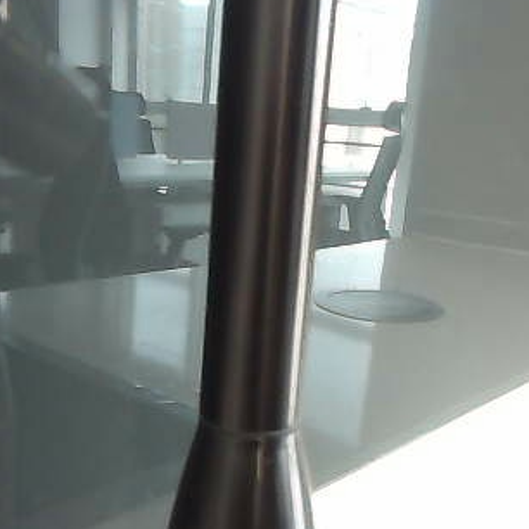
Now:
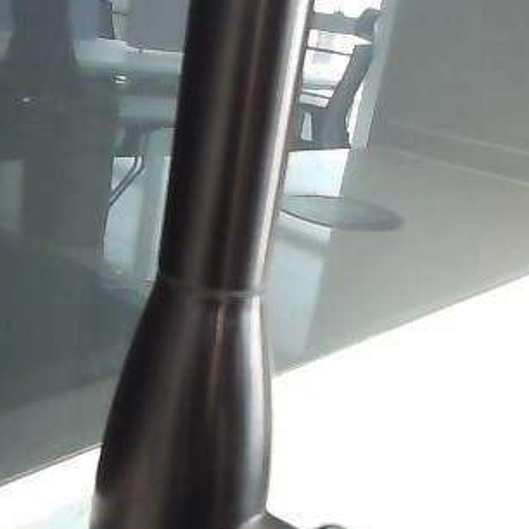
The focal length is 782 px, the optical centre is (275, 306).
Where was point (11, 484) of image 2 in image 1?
out of view
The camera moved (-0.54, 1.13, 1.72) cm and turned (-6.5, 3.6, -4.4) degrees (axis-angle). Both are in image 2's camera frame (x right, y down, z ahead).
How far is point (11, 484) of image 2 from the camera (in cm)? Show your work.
Match in image 1: out of view, so can't triangulate
Depth by eye ≈ 23.4 cm
